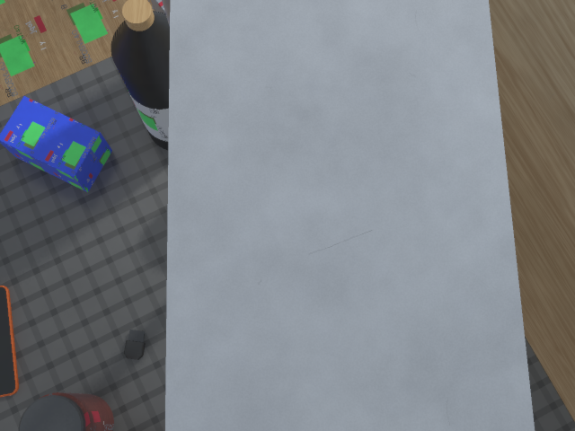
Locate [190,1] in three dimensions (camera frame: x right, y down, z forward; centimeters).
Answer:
(-5.1, -11.2, 38.4)

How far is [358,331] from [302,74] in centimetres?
13.3

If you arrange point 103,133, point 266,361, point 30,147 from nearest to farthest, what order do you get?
1. point 266,361
2. point 30,147
3. point 103,133

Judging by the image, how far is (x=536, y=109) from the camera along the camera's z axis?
1.03m

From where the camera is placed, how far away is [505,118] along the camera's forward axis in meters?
1.13

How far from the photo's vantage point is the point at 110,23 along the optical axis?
2.05m

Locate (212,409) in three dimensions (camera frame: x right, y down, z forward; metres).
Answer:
(-0.034, 0.088, 0.333)

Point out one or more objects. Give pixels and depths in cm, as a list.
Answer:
- box [56,144]: 96.2 cm

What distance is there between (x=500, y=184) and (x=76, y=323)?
0.74m

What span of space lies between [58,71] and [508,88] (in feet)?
4.43

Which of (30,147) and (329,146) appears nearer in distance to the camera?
(329,146)

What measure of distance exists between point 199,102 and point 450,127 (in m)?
0.13

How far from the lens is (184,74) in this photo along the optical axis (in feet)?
1.23

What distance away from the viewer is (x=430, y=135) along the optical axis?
0.37 meters

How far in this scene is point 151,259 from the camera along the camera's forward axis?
999mm

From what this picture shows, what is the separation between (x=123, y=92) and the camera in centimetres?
105.9

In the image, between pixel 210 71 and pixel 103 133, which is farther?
pixel 103 133

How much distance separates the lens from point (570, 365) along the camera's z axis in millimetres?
1330
